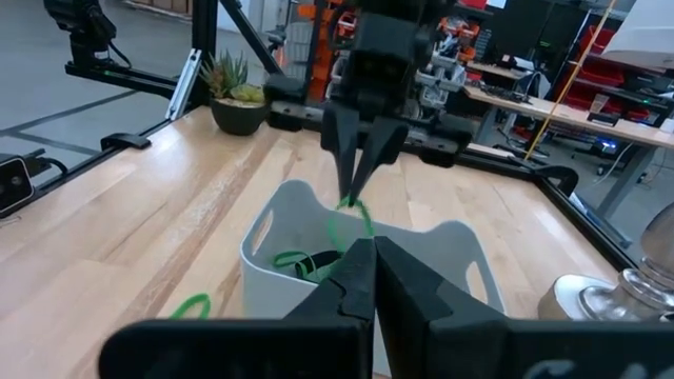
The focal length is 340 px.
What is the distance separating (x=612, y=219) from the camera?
2.644m

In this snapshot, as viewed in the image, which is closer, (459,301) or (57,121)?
(459,301)

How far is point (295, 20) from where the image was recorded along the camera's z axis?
2.648 meters

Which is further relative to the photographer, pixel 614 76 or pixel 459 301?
pixel 614 76

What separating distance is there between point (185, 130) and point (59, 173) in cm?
20.8

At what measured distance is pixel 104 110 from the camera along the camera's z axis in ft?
8.348

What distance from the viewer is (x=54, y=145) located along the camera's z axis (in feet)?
6.502

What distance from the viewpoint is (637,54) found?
23.8cm

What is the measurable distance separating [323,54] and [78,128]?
1.707m

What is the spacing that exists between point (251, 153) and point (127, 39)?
3.864 m

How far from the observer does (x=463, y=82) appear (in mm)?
2023

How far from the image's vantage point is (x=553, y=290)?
357 mm

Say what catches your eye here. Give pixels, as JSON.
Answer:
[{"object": "green rubber band", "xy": [353, 208]}]

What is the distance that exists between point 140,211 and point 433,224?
0.367 meters

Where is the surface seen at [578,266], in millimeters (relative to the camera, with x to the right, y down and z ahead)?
(331, 104, 466)

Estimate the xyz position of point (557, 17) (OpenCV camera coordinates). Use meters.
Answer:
(2.234, -1.781, 3.446)

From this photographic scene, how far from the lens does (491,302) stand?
0.832 ft
